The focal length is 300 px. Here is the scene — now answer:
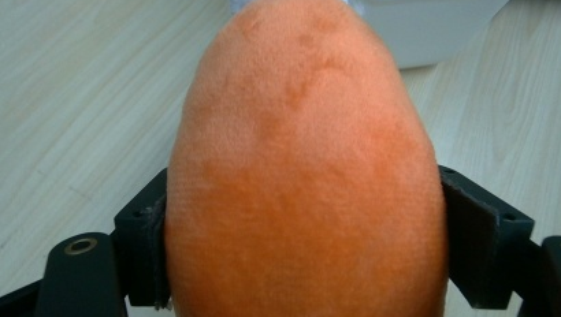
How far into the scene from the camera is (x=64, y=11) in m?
0.255

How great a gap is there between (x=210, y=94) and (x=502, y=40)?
13.23 inches

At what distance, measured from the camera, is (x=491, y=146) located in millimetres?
242

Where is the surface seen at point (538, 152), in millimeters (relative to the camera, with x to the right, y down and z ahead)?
(213, -5, 245)

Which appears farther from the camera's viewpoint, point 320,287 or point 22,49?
point 22,49

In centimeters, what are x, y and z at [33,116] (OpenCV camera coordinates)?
(-18.2, -3.1, 21.6)

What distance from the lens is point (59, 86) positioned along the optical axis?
0.227m

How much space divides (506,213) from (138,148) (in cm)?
21.4

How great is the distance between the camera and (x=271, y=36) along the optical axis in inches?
2.79

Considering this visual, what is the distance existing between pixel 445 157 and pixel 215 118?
8.72 inches

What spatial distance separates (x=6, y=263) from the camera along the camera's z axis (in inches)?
7.05

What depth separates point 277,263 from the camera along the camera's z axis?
60 mm

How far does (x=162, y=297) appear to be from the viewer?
0.071 meters

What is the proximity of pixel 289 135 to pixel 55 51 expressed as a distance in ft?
0.880

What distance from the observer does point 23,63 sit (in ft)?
0.762

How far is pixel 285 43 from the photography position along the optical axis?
70mm

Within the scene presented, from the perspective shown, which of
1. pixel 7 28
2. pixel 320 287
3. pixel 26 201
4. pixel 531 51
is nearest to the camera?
pixel 320 287

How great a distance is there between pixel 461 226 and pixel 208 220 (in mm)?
63

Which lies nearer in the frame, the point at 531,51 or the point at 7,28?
the point at 7,28

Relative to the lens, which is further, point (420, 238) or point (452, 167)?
point (452, 167)

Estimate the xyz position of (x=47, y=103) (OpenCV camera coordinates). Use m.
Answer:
(-0.176, -0.042, 0.221)

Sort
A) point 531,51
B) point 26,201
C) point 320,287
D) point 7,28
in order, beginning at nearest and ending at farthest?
point 320,287 < point 26,201 < point 7,28 < point 531,51

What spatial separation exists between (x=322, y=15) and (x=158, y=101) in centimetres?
18.9
